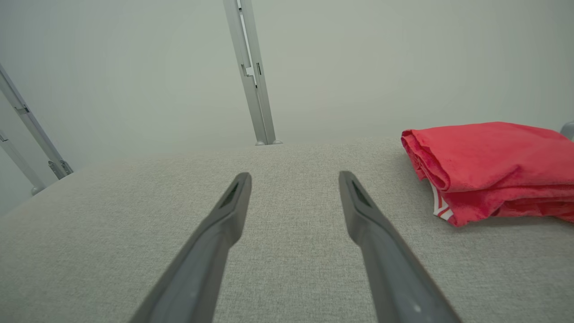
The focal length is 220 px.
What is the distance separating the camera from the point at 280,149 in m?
0.438

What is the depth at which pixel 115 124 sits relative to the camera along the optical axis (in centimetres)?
86.9

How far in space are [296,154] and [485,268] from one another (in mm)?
292

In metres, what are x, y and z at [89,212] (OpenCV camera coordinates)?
(-0.314, 0.084, 0.339)

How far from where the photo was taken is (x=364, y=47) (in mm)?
618

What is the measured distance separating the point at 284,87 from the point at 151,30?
45.0 cm

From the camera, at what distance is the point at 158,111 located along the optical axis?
81.2 centimetres

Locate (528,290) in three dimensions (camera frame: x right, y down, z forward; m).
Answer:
(0.195, 0.106, 0.165)

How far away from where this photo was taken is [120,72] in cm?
75.2

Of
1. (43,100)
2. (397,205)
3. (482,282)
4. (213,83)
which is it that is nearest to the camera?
(482,282)

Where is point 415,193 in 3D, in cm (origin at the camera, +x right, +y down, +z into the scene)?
(16.0, 4.2, 27.3)

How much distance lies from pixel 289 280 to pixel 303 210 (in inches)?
3.46

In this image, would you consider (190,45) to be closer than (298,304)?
No

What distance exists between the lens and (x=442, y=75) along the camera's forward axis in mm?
623

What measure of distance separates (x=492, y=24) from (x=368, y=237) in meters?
0.797

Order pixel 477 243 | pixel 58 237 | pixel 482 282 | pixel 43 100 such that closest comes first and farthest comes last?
pixel 482 282, pixel 477 243, pixel 58 237, pixel 43 100

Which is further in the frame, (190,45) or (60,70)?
(60,70)

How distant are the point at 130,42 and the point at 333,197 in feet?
2.691

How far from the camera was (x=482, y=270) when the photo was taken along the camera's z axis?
185 millimetres

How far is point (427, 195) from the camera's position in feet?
0.879

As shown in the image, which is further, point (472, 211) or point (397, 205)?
point (397, 205)

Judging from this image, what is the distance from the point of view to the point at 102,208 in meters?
0.345

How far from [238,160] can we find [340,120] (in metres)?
0.430
